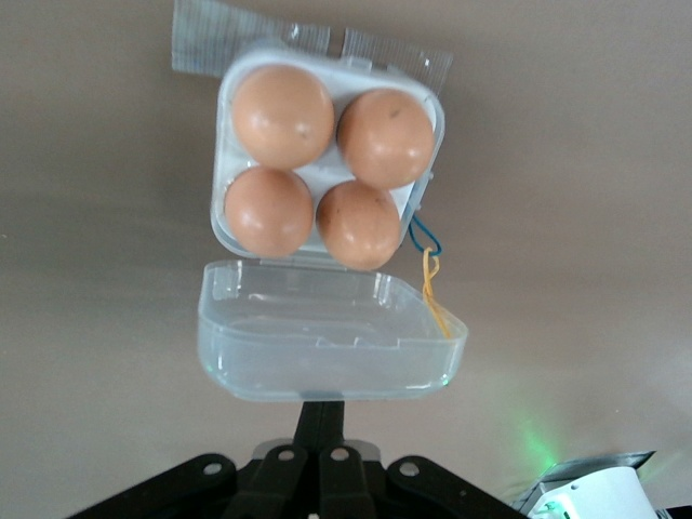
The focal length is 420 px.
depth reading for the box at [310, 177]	20.1 centimetres
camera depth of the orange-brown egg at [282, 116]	16.1 centimetres
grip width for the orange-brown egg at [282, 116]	4.1 centimetres
